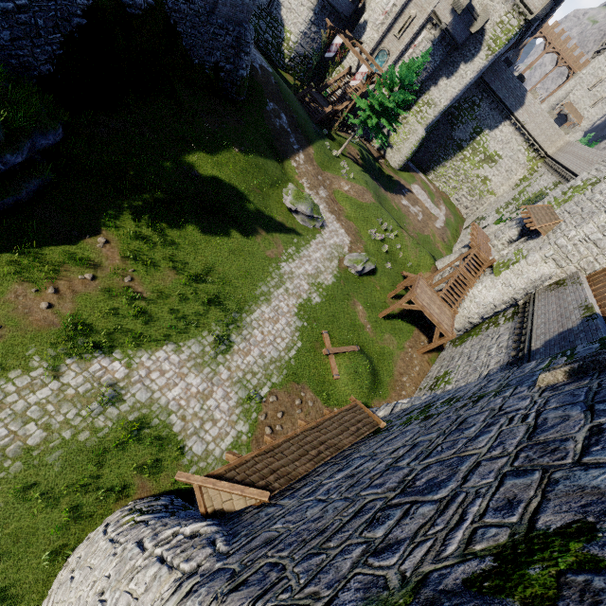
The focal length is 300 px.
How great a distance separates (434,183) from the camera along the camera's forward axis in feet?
166

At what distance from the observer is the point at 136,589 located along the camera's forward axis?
4.36m

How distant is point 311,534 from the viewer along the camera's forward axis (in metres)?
3.57

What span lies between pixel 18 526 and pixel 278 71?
46.0m

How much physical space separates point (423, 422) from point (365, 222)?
2433 centimetres

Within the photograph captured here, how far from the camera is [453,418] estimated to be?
6.16m

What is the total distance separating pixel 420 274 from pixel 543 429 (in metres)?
19.7

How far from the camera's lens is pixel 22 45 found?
38.5 feet

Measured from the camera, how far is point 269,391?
13.9 metres

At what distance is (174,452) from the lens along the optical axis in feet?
34.6

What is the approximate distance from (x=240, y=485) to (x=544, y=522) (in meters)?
5.59

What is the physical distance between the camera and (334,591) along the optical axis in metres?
2.31

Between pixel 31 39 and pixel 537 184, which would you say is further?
pixel 537 184

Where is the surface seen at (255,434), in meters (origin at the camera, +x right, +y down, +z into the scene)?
(-1.98, 5.43, 12.54)

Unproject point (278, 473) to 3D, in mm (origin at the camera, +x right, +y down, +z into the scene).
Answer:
(-537, 3799, 6734)

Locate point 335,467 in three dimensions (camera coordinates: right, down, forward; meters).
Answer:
(0.70, 3.53, 6.51)

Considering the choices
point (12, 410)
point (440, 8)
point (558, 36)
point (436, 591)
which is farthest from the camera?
point (558, 36)

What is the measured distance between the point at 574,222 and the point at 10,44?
30341 millimetres

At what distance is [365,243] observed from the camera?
2716 centimetres

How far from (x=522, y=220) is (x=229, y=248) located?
25.2 metres

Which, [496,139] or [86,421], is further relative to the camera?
[496,139]

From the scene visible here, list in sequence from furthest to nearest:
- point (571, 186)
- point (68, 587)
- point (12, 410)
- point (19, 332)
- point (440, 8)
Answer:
point (440, 8) → point (571, 186) → point (19, 332) → point (12, 410) → point (68, 587)
